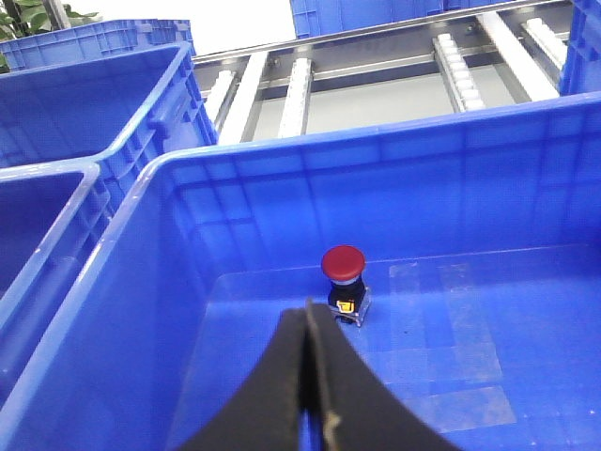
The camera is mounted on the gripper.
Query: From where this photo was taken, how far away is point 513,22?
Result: 37.3 inches
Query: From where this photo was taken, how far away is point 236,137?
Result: 30.0 inches
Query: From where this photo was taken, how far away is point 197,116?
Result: 27.4 inches
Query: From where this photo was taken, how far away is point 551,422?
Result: 13.7 inches
